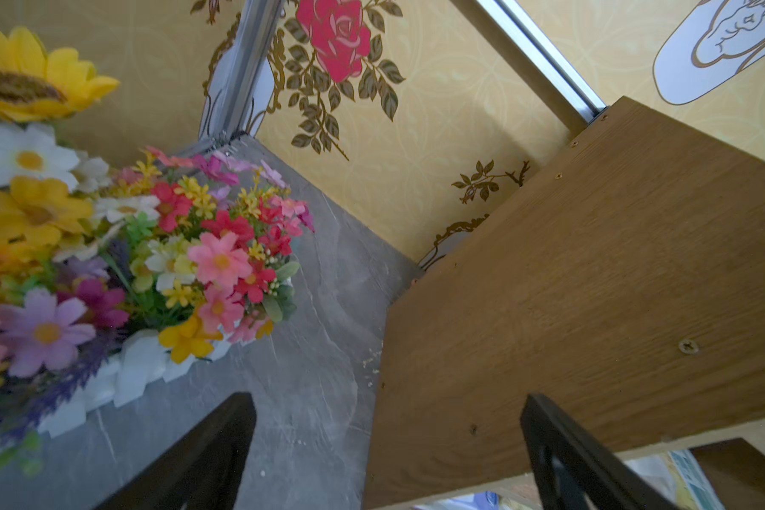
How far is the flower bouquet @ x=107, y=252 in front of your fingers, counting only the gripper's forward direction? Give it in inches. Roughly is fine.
3in

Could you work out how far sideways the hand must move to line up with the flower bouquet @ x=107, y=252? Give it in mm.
left 146mm

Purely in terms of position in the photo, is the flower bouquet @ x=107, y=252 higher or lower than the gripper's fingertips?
higher

